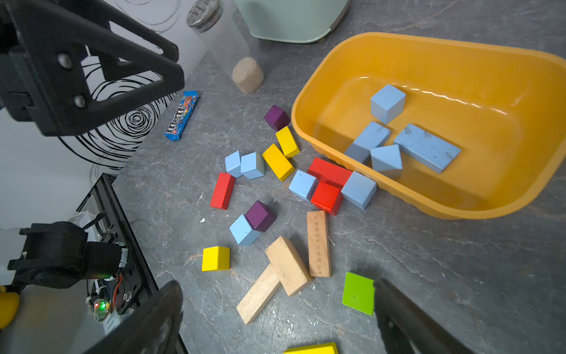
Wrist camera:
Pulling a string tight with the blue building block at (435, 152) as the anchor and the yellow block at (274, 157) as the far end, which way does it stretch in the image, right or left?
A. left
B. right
A.

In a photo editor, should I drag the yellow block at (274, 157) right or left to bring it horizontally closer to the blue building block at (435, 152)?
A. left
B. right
B.

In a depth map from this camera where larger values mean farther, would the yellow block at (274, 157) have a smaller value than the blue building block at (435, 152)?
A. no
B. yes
A.

